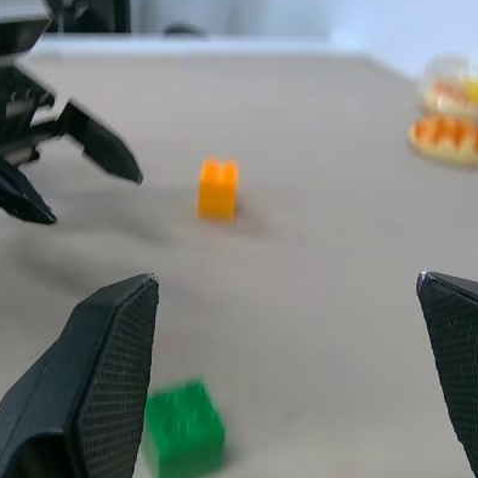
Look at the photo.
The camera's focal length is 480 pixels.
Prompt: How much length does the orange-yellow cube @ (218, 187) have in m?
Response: 0.049

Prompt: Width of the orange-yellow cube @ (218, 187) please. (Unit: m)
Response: 0.032

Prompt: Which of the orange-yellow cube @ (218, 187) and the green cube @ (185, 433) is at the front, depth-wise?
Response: green cube

